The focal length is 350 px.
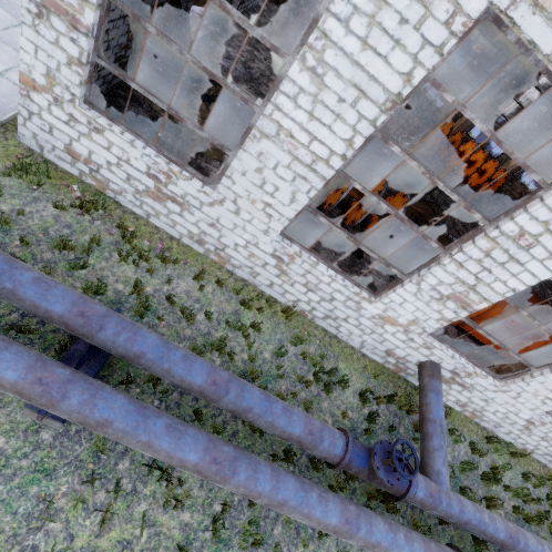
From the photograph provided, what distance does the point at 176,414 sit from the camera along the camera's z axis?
6397 mm

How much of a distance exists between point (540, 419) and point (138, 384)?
10.9 metres

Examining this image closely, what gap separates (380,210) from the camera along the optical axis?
1102 cm

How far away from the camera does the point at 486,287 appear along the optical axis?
717 centimetres

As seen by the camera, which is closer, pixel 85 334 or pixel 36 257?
pixel 85 334

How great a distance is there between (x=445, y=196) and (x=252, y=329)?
579 inches

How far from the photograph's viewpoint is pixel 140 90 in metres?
6.25

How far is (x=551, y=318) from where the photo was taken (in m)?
11.8

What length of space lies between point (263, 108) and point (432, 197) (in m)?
14.0

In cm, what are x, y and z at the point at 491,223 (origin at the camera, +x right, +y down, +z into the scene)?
(395, -97, 625)

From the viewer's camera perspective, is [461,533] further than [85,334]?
Yes

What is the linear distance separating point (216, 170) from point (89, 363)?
20.3ft

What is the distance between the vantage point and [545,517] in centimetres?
1005

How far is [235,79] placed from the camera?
13148mm

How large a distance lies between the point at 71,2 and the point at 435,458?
10.8 m

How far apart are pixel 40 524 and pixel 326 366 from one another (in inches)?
238

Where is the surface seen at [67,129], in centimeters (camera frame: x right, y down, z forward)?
(-415, -295, 713)

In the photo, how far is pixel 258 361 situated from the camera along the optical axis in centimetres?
813

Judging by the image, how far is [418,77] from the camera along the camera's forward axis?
4787mm

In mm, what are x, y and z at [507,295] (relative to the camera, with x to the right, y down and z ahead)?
(4806, 387, 7163)

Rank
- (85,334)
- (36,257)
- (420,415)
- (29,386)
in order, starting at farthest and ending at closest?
(420,415) > (36,257) > (85,334) > (29,386)

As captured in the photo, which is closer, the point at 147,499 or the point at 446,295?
the point at 147,499

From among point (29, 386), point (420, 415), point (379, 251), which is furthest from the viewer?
point (379, 251)
